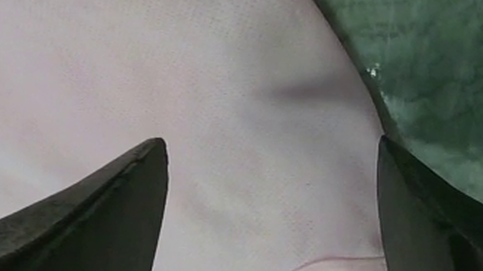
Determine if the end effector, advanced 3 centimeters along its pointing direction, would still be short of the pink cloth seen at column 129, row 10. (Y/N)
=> Y.
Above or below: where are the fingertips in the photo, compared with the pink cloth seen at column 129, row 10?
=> Below.
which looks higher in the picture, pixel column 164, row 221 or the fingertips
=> The fingertips.
